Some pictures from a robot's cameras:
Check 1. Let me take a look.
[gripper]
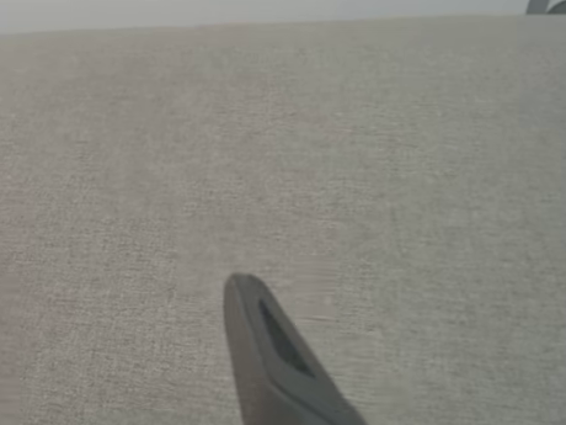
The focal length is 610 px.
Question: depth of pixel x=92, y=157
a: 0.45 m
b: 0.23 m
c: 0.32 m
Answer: c

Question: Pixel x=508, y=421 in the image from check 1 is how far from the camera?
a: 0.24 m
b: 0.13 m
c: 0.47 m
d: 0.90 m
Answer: a

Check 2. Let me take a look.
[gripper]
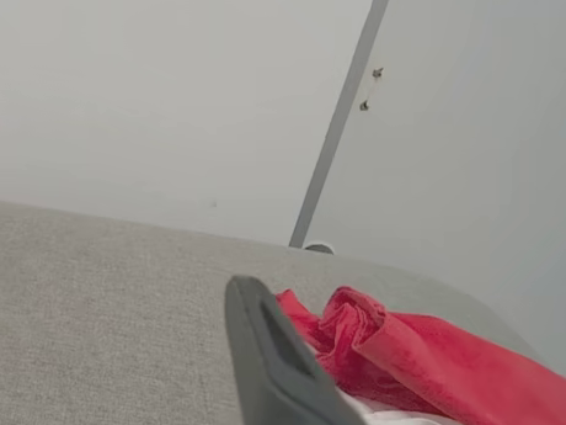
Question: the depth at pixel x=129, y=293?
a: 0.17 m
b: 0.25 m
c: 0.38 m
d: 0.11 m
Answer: c

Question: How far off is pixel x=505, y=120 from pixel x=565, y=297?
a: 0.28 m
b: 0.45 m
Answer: a

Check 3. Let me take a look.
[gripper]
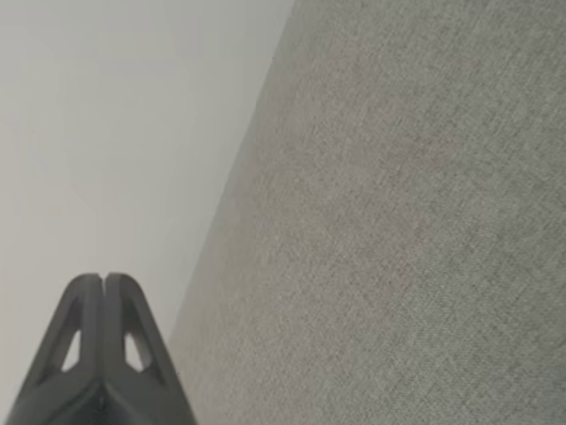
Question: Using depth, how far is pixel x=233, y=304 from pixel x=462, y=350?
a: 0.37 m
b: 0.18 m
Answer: b

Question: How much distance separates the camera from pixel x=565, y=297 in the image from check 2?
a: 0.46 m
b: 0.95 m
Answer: b

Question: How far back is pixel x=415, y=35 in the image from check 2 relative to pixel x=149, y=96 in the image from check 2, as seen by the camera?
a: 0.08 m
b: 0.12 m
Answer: b

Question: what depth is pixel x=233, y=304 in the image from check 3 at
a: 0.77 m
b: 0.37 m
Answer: b

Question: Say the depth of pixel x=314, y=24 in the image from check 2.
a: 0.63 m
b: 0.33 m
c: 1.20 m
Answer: a

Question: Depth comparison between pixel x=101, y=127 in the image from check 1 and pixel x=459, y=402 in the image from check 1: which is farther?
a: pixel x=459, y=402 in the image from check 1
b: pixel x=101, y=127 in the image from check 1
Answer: b

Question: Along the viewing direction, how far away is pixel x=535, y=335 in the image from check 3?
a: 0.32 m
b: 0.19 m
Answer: b

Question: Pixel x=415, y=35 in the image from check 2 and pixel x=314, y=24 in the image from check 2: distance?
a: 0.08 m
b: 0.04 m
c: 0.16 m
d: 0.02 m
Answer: c

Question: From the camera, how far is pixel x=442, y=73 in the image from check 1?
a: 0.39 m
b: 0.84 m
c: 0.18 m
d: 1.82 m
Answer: a

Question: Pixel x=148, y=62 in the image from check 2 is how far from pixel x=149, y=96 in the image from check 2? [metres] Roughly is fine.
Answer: 0.04 m

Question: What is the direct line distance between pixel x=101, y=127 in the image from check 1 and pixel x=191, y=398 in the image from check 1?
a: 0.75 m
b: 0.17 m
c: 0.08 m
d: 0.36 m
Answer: b

